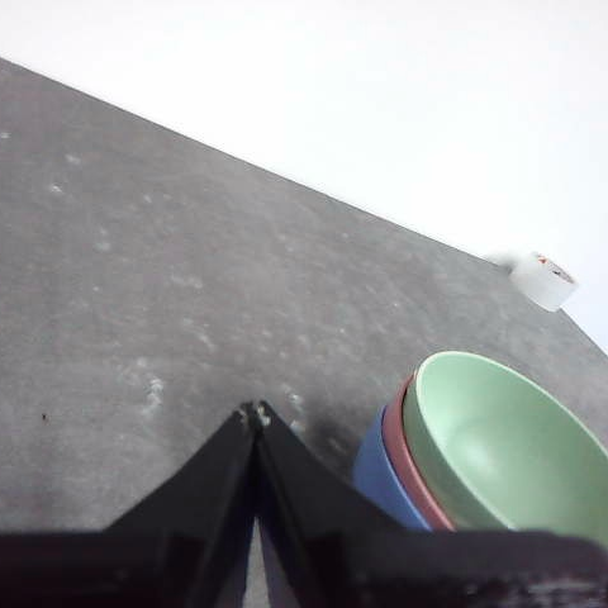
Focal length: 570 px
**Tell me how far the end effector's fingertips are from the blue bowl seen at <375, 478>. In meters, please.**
approx. 0.238m

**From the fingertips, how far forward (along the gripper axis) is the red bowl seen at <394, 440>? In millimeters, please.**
approx. 174mm

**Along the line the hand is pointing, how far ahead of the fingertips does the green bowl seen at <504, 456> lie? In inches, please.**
approx. 9.2in

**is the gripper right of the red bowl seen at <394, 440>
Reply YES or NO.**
NO

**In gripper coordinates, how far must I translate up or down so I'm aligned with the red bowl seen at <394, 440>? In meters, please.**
0.121m down

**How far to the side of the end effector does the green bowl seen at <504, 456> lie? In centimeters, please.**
17.8cm to the right

